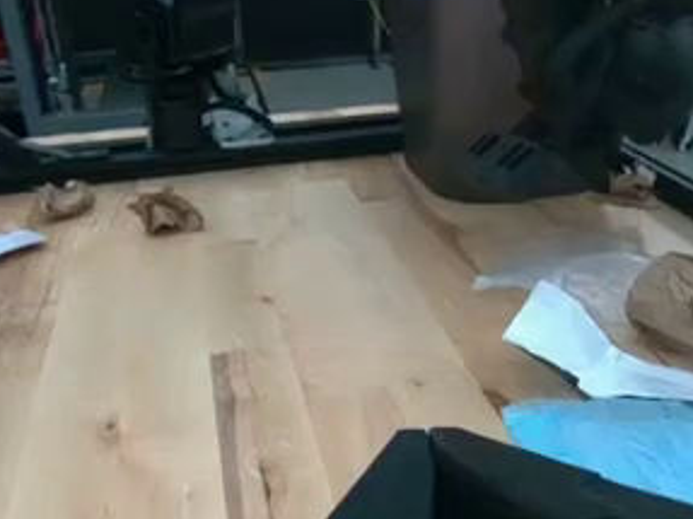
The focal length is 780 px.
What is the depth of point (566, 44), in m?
0.45
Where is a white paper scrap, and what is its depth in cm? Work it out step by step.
Location: (554, 329)
Endpoints: (522, 309), (668, 400)
Size in the image = √((668 − 522)² + (400 − 309)²) = 172 px
Actual size ≈ 8.8 cm
Depth = focal length × actual size / size in the image = 780 × 8.8 / 172 = 39.9 cm
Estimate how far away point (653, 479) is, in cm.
32.8
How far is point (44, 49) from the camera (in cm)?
298.0
